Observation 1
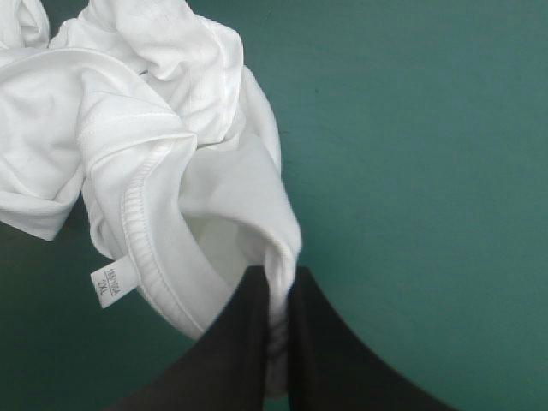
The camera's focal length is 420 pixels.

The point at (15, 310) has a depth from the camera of 29.7 centimetres.
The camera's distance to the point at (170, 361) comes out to 29.1 centimetres.
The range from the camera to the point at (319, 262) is 29.2 centimetres.
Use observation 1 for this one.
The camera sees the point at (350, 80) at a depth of 30.1 centimetres.
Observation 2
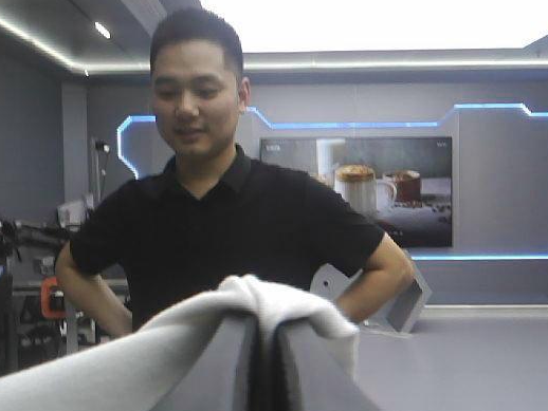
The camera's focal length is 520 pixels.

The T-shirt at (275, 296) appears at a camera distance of 11.6 centimetres.
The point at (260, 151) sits 514.4 centimetres from the camera.
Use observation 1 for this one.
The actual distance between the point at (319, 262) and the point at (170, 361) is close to 12.2 centimetres.
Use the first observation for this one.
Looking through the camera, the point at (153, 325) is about 29.3 centimetres away.
